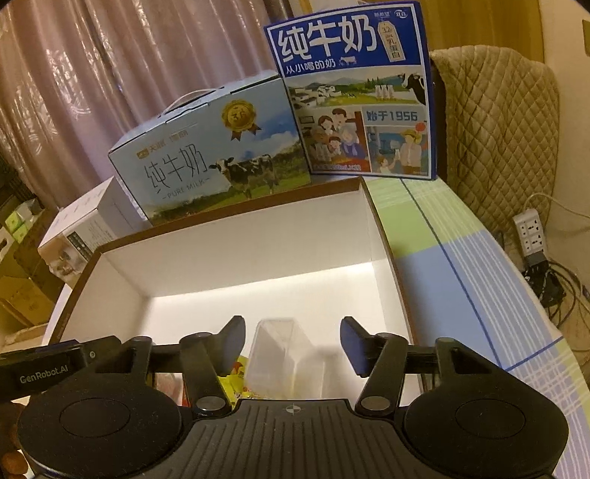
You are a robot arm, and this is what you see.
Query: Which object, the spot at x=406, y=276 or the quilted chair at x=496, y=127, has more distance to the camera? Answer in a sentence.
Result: Of the spot at x=406, y=276 and the quilted chair at x=496, y=127, the more distant from the viewpoint is the quilted chair at x=496, y=127.
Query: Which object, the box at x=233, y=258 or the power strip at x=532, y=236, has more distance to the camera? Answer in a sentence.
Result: Of the box at x=233, y=258 and the power strip at x=532, y=236, the more distant from the viewpoint is the power strip.
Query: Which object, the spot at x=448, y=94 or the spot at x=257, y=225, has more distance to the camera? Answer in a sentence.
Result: Of the spot at x=448, y=94 and the spot at x=257, y=225, the more distant from the viewpoint is the spot at x=448, y=94.
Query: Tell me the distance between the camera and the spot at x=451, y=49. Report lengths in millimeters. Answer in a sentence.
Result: The camera's distance to the spot at x=451, y=49 comes out to 372 mm.
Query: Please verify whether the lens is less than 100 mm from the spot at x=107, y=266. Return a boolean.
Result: False
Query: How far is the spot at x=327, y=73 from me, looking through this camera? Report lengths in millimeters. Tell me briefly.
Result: The spot at x=327, y=73 is at a depth of 358 mm.
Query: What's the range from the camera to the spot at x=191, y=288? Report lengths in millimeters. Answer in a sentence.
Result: From the look of it, the spot at x=191, y=288 is 361 mm from the camera.
